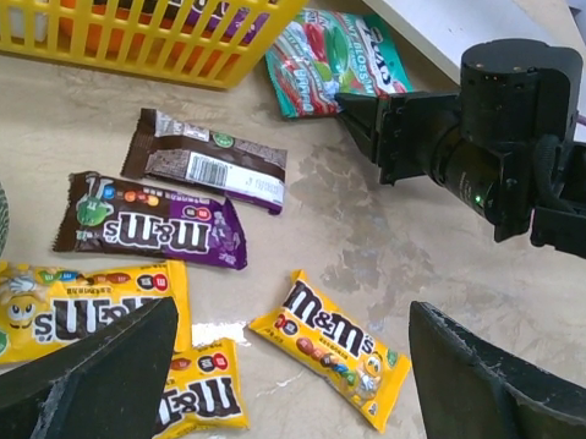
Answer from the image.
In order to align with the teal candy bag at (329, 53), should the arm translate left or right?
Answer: I'm going with right.
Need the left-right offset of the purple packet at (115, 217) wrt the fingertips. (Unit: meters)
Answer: For the purple packet at (115, 217): 0.129 m to the left.
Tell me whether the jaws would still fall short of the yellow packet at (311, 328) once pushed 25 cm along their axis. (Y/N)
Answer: N.
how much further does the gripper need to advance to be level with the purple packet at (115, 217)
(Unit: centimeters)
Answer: 14.6 cm ahead.
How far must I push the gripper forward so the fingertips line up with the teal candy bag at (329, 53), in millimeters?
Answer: It's 361 mm.
